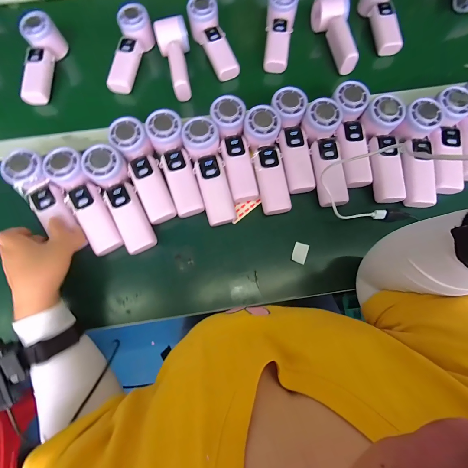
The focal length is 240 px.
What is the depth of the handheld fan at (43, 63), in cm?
45.5
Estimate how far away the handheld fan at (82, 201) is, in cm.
35.7
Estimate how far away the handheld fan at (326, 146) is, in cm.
38.7
